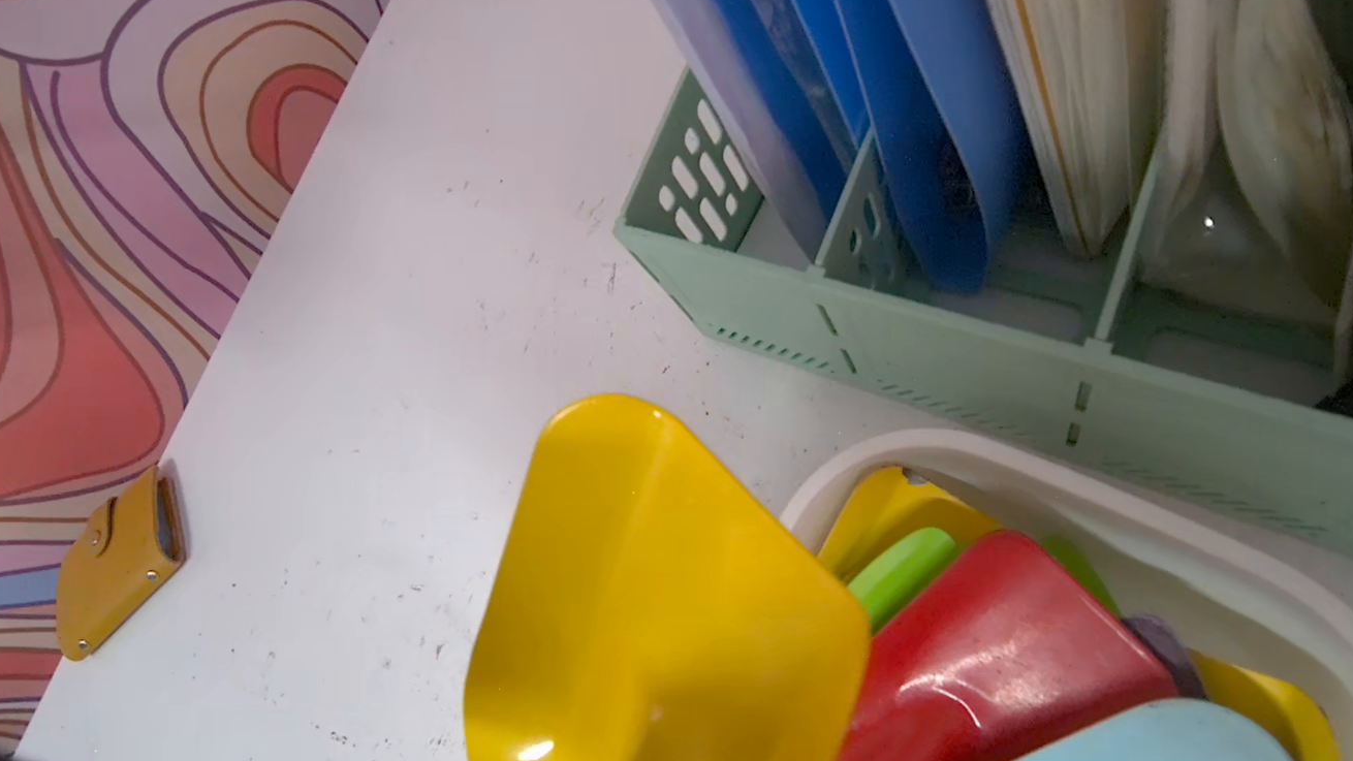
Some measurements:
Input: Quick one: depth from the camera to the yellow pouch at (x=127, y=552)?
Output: ~46 centimetres.
